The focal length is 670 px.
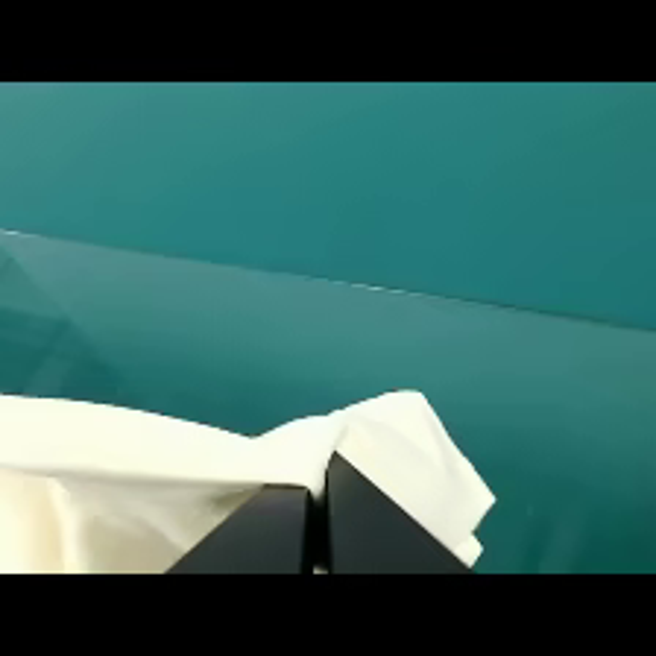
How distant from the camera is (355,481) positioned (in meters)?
0.143

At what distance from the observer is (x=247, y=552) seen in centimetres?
11.1

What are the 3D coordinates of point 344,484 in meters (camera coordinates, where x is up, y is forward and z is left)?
(-0.025, 0.142, -0.012)

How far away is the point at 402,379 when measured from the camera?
52.6 cm

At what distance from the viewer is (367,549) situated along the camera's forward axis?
111mm

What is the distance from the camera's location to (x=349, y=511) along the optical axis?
0.128 m

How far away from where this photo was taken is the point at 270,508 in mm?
129

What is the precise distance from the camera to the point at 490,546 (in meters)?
0.437

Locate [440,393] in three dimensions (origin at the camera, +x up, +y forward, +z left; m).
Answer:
(-0.022, 0.511, -0.118)

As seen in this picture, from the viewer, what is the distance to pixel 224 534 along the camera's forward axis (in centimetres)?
11.8

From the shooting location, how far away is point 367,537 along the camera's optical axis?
0.116m

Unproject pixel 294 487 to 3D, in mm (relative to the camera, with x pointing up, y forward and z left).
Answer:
(-26, 141, -2)
